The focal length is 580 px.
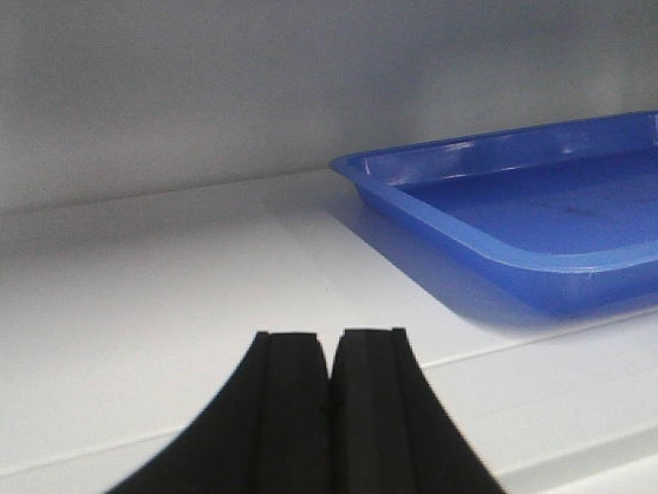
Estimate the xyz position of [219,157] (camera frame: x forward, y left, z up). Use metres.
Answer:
(0.531, 0.101, 0.082)

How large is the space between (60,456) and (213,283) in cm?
13.4

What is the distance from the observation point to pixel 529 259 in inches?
8.64

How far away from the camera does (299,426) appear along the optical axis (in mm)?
86

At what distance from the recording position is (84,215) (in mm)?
461

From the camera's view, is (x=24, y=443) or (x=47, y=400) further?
(x=47, y=400)

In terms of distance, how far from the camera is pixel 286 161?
551 mm

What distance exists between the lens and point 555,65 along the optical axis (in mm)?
608

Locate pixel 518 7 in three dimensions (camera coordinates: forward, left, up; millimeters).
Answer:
(574, -188, 238)

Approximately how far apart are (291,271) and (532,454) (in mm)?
172

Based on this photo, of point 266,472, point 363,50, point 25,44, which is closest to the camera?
point 266,472

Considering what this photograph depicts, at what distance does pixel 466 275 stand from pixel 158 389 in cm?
15.0

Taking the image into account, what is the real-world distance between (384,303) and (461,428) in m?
0.09

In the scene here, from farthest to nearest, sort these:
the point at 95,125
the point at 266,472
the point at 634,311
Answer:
the point at 95,125 > the point at 634,311 > the point at 266,472

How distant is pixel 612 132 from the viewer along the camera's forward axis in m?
0.50

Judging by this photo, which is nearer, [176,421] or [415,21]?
[176,421]

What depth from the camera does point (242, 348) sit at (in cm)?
24.3

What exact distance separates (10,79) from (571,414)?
46.4cm

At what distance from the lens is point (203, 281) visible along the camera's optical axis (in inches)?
12.27

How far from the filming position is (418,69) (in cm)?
56.3

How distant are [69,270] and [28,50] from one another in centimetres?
21.6

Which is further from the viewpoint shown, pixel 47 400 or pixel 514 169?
pixel 514 169

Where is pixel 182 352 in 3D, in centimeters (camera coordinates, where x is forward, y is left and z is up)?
(24.1, 6.0, -4.3)
